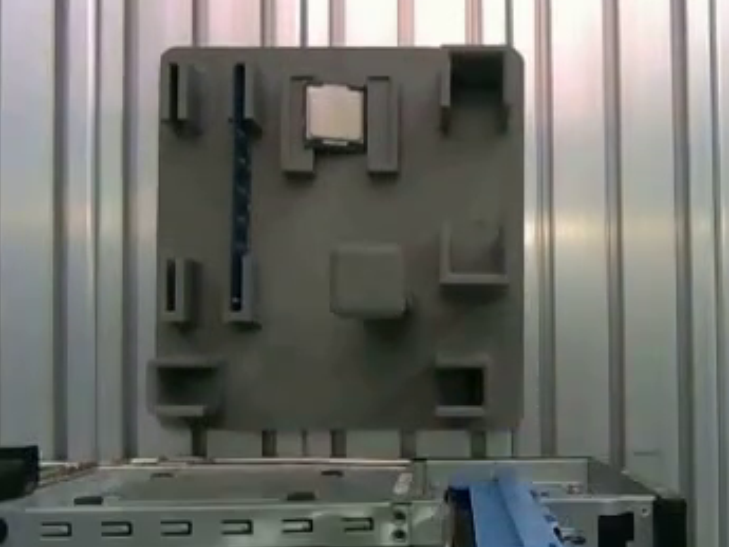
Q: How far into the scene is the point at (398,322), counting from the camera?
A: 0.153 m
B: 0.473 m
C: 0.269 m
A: B
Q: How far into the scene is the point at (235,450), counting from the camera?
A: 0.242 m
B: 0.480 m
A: B
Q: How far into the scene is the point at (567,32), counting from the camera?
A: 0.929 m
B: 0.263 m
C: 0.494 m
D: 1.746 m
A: C
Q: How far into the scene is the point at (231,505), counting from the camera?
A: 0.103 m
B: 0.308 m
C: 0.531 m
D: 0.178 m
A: B
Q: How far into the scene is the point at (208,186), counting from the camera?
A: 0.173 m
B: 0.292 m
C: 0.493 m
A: C
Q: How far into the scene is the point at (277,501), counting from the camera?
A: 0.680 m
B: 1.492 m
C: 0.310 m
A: C
